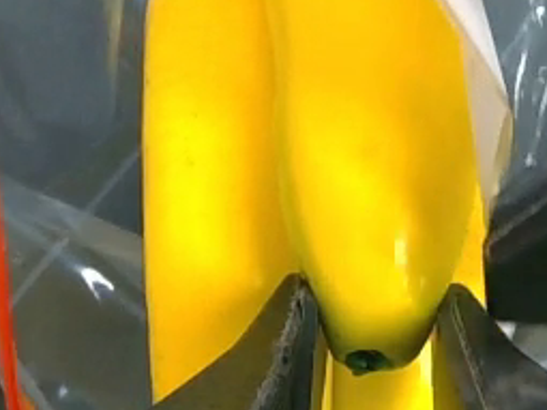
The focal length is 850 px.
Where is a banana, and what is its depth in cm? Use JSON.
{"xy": [374, 119], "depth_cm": 12.7}
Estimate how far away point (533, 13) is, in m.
0.446
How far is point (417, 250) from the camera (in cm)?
12.5
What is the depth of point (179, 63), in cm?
15.1
